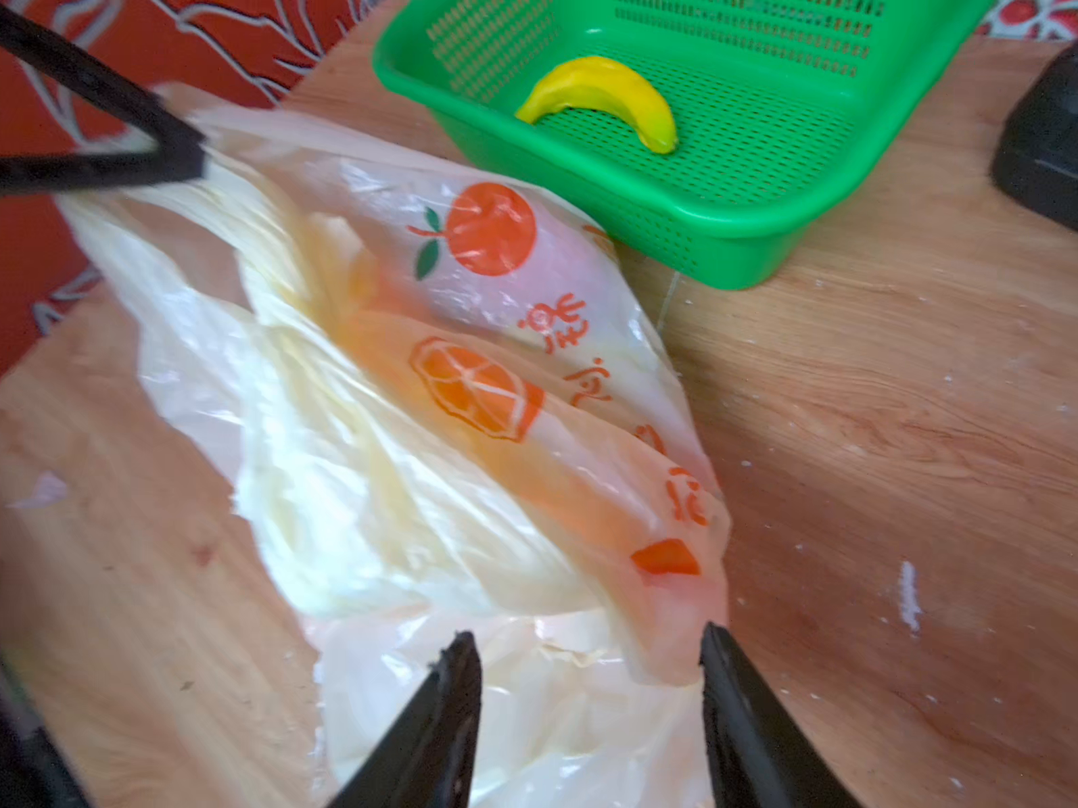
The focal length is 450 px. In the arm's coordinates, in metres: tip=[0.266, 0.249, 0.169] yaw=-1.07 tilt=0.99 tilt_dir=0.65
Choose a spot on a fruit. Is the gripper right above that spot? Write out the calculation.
Fruit: at (591, 82)
Going straight down, the gripper lands at: (658, 657)
Offset right in the image ≈ -0.018 m
Offset up in the image ≈ 0.395 m
Image right, in the arm's axes = (cos(yaw), sin(yaw)) = (cos(-1.07), sin(-1.07)) = (0.480, -0.877)
Image up, in the arm's axes = (-sin(yaw), cos(yaw)) = (0.877, 0.480)
Move = offset right × image right + offset up × image up = -0.018 × (0.480, -0.877) + 0.395 × (0.877, 0.480) = (0.338, 0.205) m
Target = tip + move = (0.266, 0.249) + (0.338, 0.205) = (0.604, 0.454) m
Length of the move = √(0.338² + 0.205²) = 0.395 m
Lined up (within 0.02 m)? 0.395 ≥ 0.02, so no
